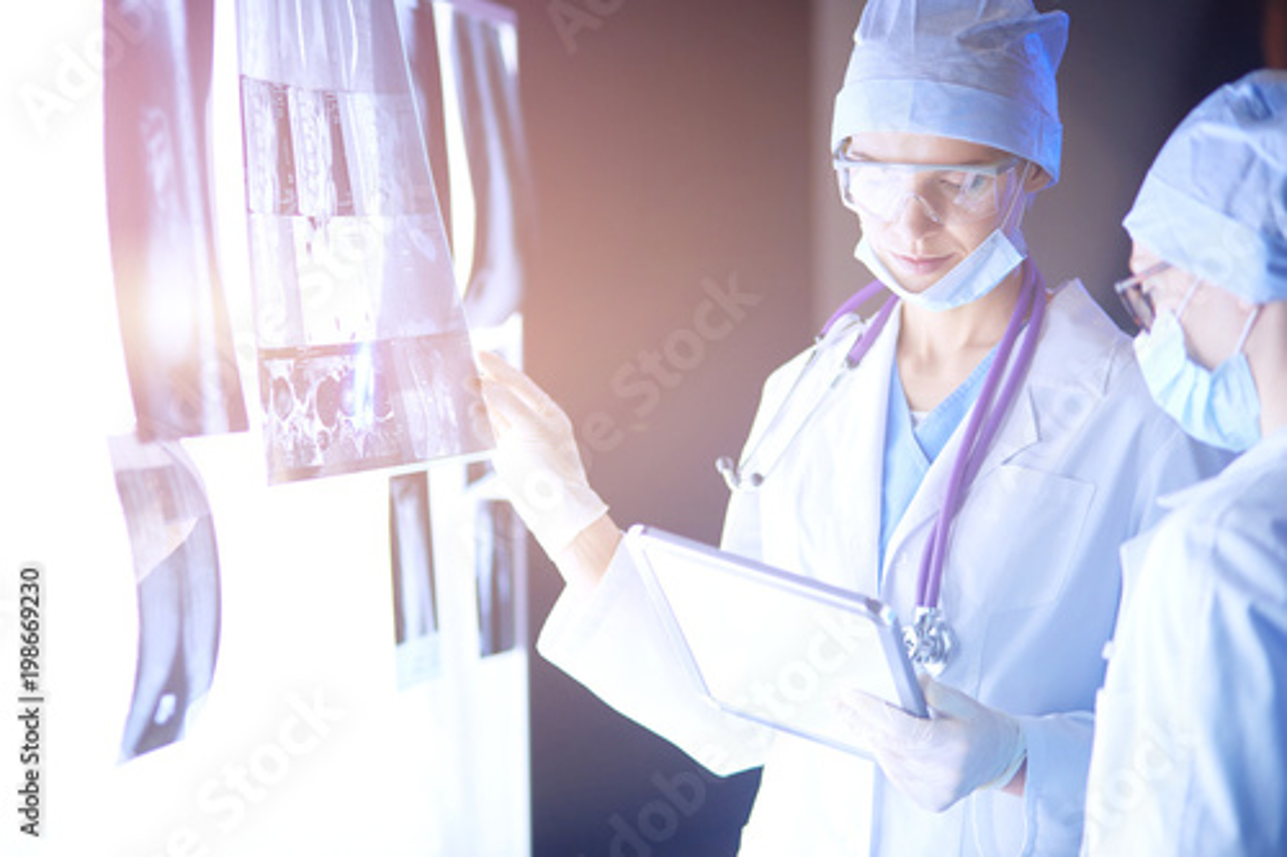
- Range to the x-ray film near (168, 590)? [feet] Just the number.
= 4.3
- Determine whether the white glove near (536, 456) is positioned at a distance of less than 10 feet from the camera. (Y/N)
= Y
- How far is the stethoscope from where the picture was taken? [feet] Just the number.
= 4.4
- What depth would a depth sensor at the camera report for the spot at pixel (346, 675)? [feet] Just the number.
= 4.9
